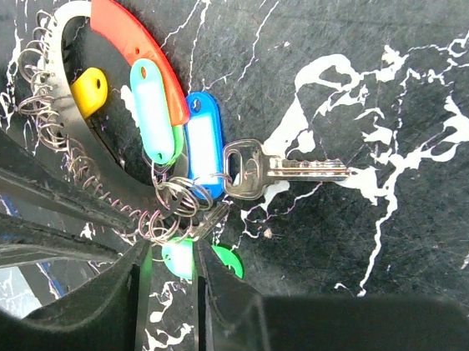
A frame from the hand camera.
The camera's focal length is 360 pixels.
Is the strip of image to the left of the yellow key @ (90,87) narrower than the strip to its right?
Yes.
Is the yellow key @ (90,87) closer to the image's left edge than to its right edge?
Yes.
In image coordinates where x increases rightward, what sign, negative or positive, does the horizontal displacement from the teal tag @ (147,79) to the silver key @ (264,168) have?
Positive.
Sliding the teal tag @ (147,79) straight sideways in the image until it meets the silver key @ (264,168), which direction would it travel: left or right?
Right.
